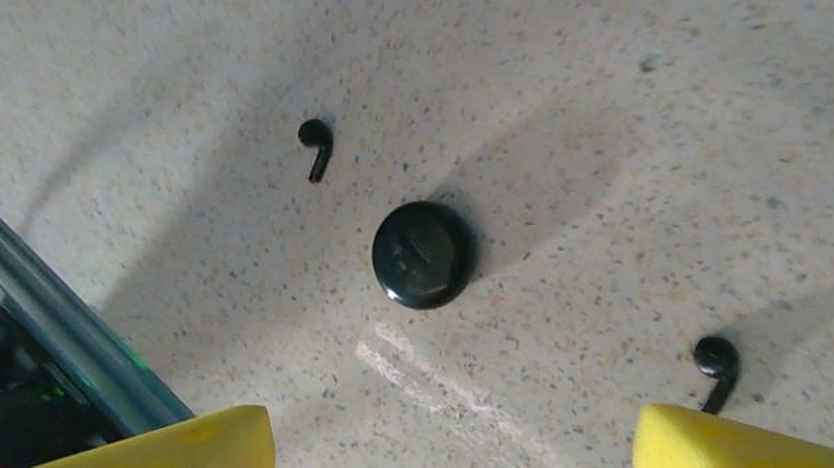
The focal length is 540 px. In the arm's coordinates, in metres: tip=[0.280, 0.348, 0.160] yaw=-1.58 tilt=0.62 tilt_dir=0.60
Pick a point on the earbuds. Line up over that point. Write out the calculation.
Earbuds: pixel (312, 137)
Where the gripper would land: (583, 324)
Error right in the image ≈ -0.132 m
Error up in the image ≈ 0.090 m
Image right, in the arm's axes = (cos(yaw), sin(yaw)) = (cos(-1.58), sin(-1.58)) = (-0.009, -1.000)
Image up, in the arm's axes = (-sin(yaw), cos(yaw)) = (1.000, -0.009)
Move = error right × image right + error up × image up = -0.132 × (-0.009, -1.000) + 0.090 × (1.000, -0.009) = (0.091, 0.131) m
Target = tip + move = (0.280, 0.348) + (0.091, 0.131) = (0.371, 0.479) m
Distance to move = √(0.091² + 0.131²) = 0.160 m
Already lined up (within 0.02 m)? 0.160 ≥ 0.02, so no
